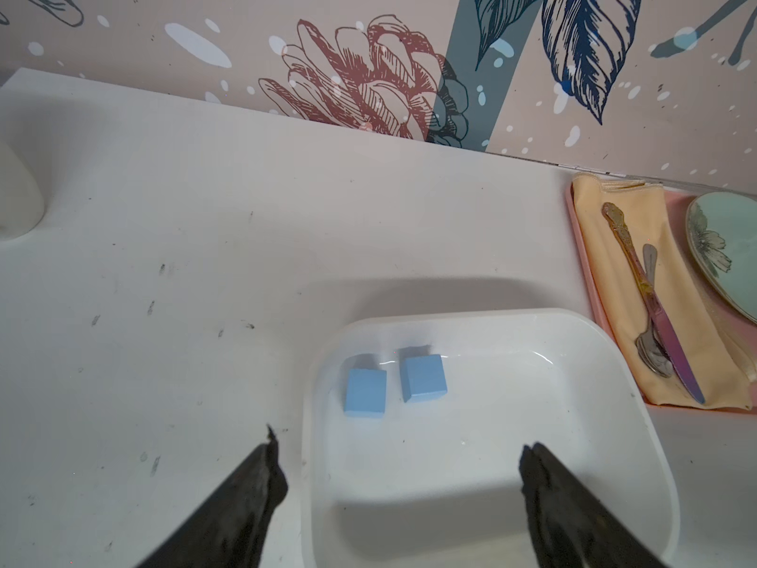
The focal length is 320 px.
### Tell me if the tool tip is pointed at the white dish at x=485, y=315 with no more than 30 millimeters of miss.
no

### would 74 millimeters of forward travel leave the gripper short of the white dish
yes

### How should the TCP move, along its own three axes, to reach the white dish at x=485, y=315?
69 millimeters to the right, 49 millimeters down, 147 millimeters forward

